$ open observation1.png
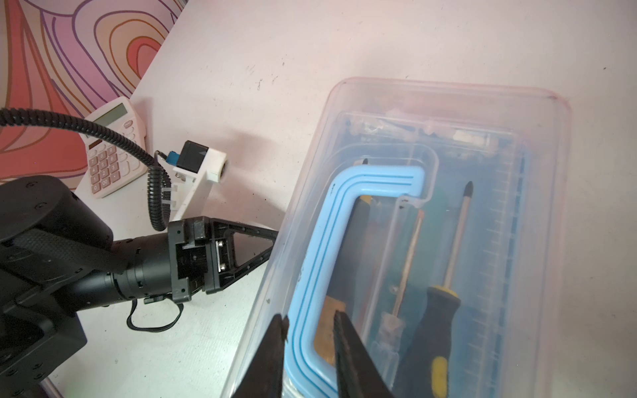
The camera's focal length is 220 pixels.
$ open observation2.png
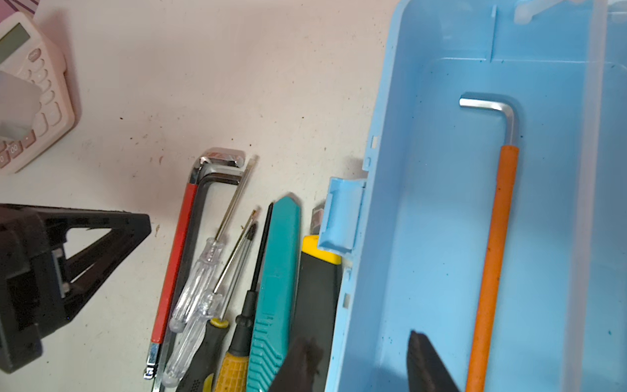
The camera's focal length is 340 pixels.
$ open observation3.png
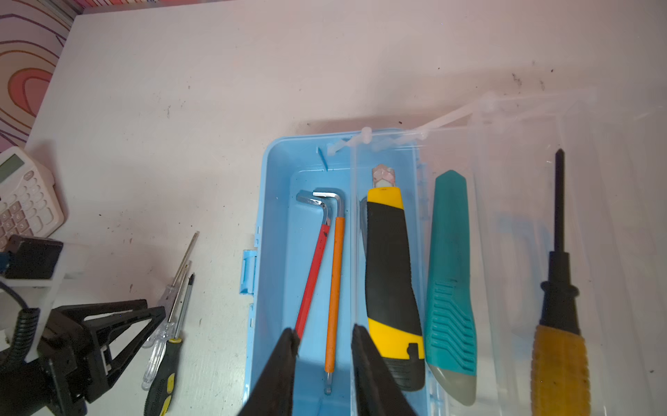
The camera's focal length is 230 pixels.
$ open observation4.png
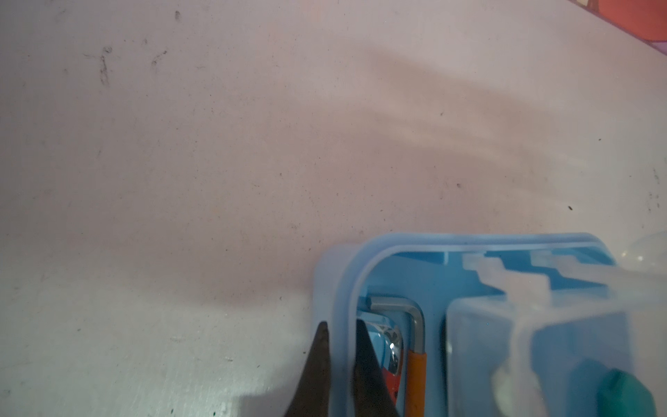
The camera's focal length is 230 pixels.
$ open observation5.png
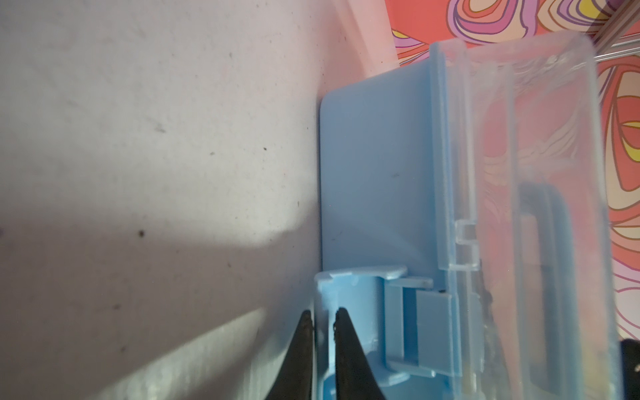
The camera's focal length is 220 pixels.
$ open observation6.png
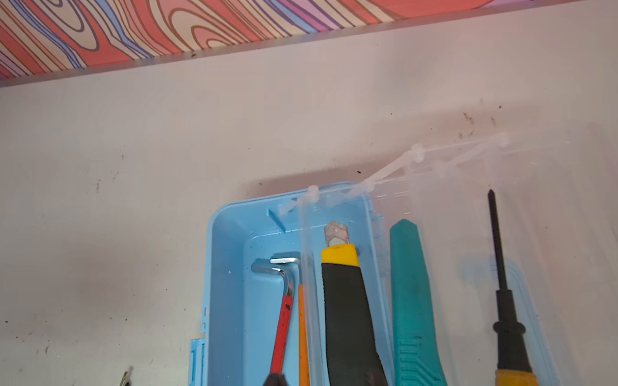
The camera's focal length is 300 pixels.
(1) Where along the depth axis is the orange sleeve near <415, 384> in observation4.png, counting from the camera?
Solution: Around 140 mm.
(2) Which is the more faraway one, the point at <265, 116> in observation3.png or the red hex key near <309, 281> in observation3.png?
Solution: The farther one is the point at <265, 116> in observation3.png.
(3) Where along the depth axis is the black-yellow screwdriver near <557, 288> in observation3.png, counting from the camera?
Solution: Looks like 135 mm.
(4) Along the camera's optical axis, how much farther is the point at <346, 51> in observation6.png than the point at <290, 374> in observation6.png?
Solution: Close to 164 mm.
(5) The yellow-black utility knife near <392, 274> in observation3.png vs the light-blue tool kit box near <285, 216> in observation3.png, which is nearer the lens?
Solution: The closer one is the yellow-black utility knife.
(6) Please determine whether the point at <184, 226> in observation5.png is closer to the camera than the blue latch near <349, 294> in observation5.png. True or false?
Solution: True.
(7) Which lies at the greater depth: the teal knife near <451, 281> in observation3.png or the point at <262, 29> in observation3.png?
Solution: I think the point at <262, 29> in observation3.png.
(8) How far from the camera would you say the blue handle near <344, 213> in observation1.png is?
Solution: 148 mm or so.
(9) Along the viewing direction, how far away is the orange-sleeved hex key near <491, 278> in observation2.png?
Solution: The depth is 202 mm.
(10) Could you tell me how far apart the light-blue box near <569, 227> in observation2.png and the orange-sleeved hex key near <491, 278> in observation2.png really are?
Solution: About 57 mm apart.
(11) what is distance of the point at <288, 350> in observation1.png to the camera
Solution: It's about 123 mm away.
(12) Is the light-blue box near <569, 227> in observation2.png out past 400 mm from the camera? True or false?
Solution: False.
